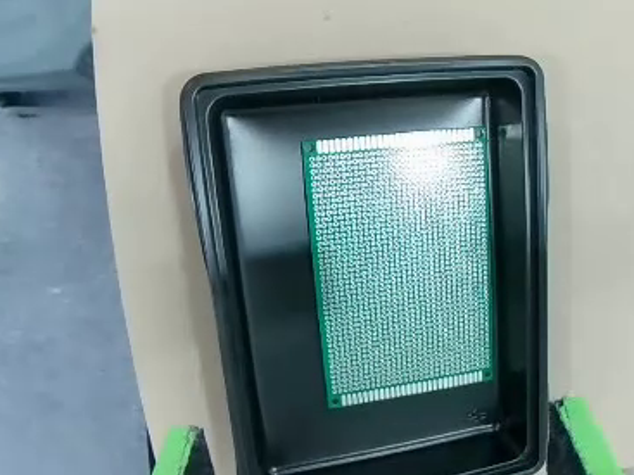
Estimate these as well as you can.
The real-world width of the green board is close to 0.079 m.
Physically, the green board is about 0.118 m in length.
